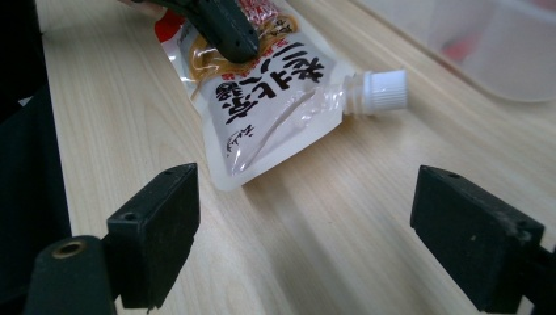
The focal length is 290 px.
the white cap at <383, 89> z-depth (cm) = 13
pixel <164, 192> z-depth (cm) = 7
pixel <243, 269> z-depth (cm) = 13
